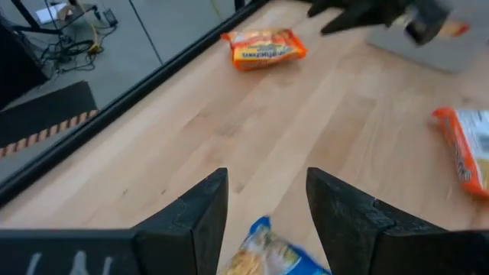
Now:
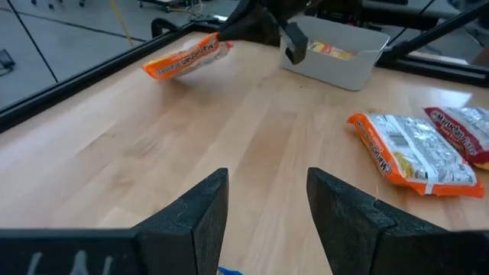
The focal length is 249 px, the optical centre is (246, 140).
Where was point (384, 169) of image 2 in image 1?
[463, 175]
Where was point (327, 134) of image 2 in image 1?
[405, 127]
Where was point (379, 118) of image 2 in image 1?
[471, 115]
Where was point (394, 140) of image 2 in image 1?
[483, 145]
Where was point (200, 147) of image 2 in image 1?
[277, 132]
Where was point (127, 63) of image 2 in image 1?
[214, 40]
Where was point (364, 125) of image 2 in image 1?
[451, 122]
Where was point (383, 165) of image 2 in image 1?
[462, 171]
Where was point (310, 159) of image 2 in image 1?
[381, 153]
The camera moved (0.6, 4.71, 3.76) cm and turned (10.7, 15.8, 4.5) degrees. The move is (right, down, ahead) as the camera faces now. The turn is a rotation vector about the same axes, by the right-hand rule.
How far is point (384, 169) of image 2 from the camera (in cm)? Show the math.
In image 1: (463, 175)
Lens distortion: small
Without the rotation = (463, 175) rotated by (-10.7, -15.8, -4.5) degrees = (372, 201)
Disparity in y = 201 - 169 = 32 px
Pixels from centre = 201 - 140 = 61 px
Depth = (focal length × move down - pixels from centre × move ahead) / disparity = (249 × 4.71 - 61 × 3.76) / 32 = (1172.79 - 229.36) / 32 = 943.43 / 32 = 29.5 cm
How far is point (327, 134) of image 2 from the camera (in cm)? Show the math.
In image 1: (405, 127)
Lens distortion: small
Without the rotation = (405, 127) rotated by (-10.7, -15.8, -4.5) degrees = (322, 164)
Disparity in y = 164 - 134 = 30 px
Pixels from centre = 164 - 140 = 24 px
Depth = (focal length × move down - pixels from centre × move ahead) / disparity = (249 × 4.71 - 24 × 3.76) / 30 = (1172.79 - 90.24) / 30 = 1082.55 / 30 = 36.1 cm
